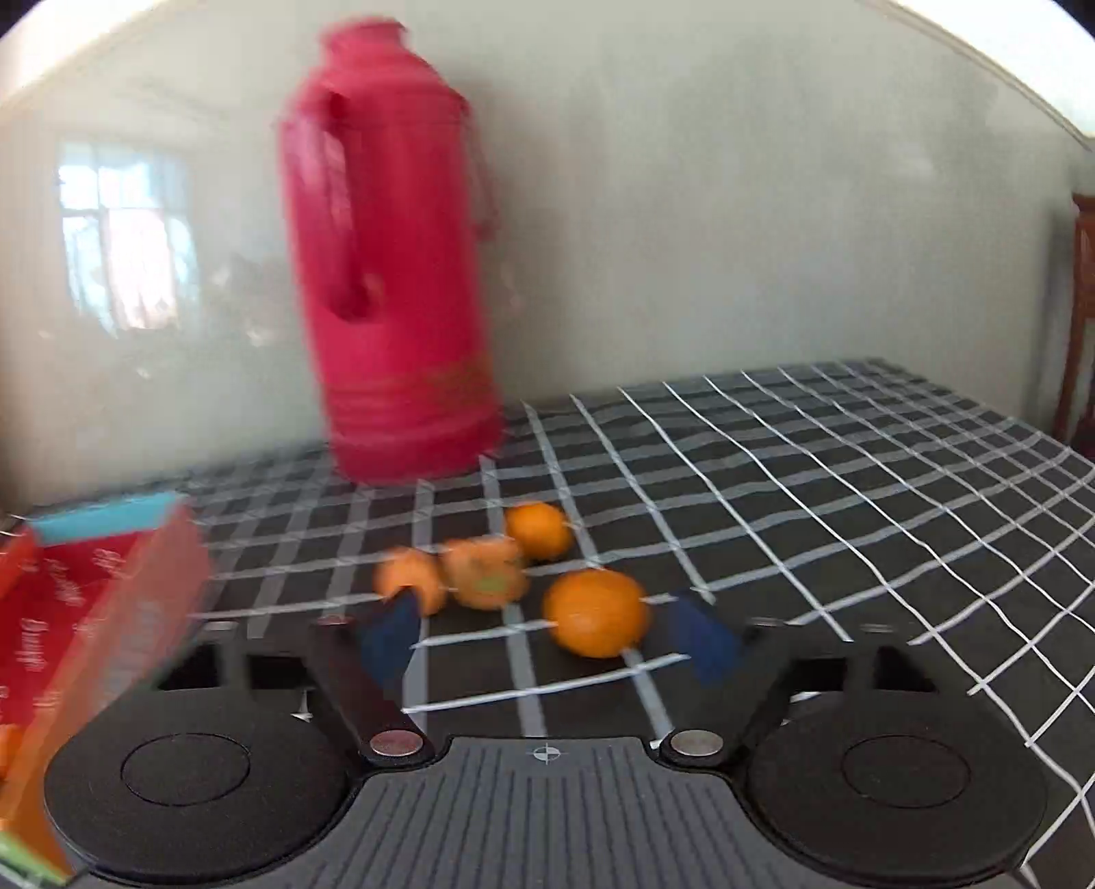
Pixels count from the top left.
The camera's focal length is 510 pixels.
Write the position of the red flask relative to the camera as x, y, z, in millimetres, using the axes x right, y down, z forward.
-100, -137, 301
